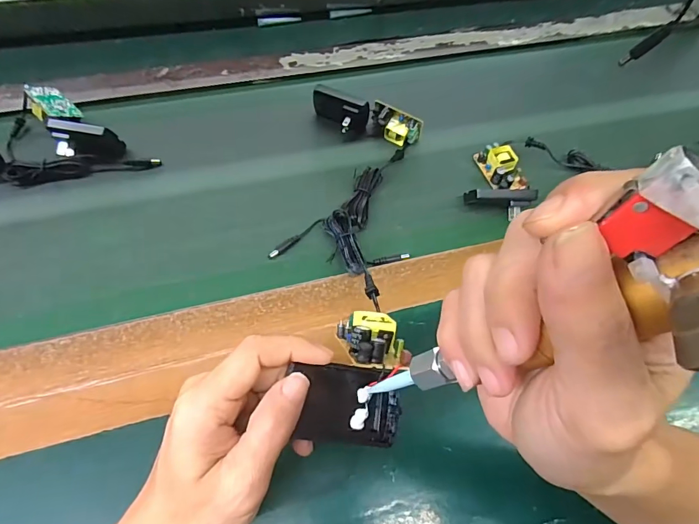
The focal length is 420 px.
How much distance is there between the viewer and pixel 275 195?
0.452m

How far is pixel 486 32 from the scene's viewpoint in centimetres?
61.9

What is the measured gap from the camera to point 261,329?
0.378m

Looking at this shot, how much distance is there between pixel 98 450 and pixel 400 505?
0.239 m

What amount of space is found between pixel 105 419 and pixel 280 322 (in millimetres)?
163

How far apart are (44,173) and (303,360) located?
0.399m

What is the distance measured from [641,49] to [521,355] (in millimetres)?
270

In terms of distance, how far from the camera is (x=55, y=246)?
0.421 m

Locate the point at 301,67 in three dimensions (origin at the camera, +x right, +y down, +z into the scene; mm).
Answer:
(-65, -262, 562)

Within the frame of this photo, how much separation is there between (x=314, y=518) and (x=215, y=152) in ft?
1.251

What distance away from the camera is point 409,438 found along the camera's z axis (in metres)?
0.339

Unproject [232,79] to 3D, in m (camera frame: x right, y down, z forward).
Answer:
(-0.153, -0.238, 0.544)

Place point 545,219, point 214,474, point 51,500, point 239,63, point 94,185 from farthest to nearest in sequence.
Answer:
point 239,63 > point 94,185 > point 51,500 > point 214,474 > point 545,219

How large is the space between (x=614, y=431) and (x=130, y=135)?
52.5 cm

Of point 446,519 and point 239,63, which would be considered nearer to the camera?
point 446,519

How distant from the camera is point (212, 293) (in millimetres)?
400

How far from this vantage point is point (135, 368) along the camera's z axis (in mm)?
357

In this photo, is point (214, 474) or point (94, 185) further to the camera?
point (94, 185)

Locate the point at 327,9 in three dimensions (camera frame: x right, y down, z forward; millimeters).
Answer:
(-34, -374, 618)

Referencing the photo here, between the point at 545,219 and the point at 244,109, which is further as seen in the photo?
the point at 244,109

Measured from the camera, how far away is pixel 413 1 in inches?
24.48

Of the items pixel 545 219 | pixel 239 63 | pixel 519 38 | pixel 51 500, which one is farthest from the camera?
pixel 519 38

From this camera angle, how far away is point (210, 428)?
201 millimetres
